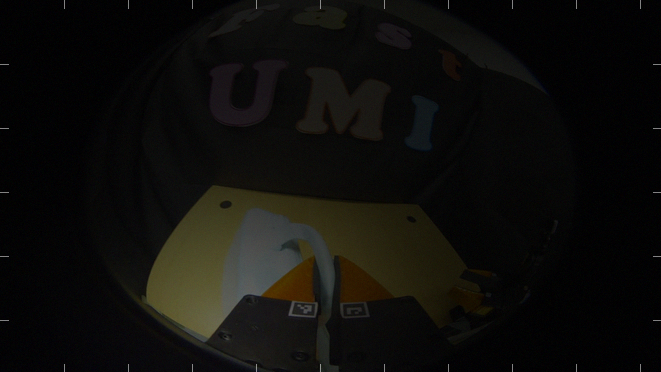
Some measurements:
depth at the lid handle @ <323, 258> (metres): 0.122
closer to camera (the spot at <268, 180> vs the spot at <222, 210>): spot at <222, 210>
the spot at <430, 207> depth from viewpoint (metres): 0.788
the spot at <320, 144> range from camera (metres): 0.574
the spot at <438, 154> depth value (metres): 0.660
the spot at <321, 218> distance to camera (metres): 0.608
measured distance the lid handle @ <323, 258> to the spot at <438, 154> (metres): 0.800
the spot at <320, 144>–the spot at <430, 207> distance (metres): 0.692
